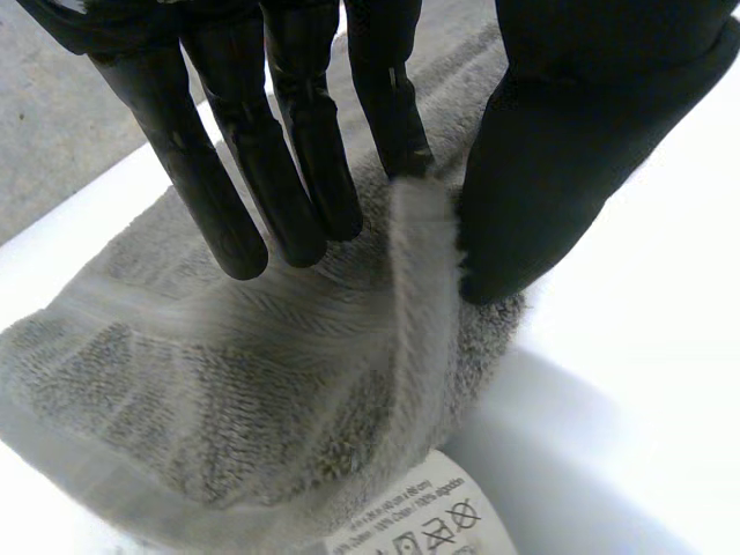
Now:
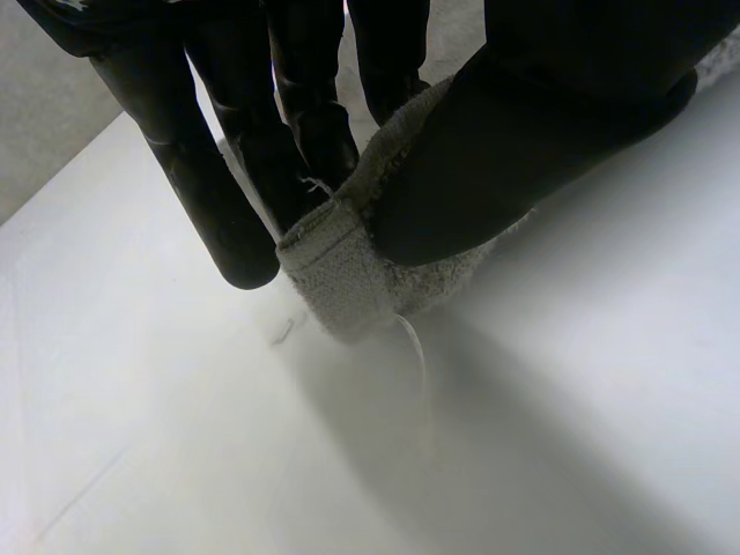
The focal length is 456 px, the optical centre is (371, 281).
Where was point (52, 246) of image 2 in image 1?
out of view
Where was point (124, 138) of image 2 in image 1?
[34, 245]
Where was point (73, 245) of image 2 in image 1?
out of view
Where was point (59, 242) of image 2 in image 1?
out of view
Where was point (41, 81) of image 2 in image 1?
out of view
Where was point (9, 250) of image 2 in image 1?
out of view
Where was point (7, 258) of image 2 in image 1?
out of view
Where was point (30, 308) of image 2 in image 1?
out of view
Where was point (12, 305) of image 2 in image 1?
out of view
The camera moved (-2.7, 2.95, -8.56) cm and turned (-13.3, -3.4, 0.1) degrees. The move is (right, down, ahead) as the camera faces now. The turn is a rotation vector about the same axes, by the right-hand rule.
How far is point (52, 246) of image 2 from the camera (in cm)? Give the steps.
Same point in image 1: out of view, so can't triangulate
Depth ≈ 52.8 cm
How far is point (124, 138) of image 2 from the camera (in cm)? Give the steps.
Same point in image 1: (34, 245)
Lens distortion: small
Corrected for the turn = (34, 245) rotated by (13.3, 3.4, -0.1) degrees = (60, 139)
Disparity in x = 60 - 124 = -64 px
Pixels from centre = 60 - 371 = -311 px
Depth = (focal length * move right - pixels from centre * move ahead) / disparity = (456 * (-2.7) - (-311) * (-8.56)) / (-64) = (-1231.2 - 2662.16) / (-64) = -3893.36 / (-64) = 60.8 cm
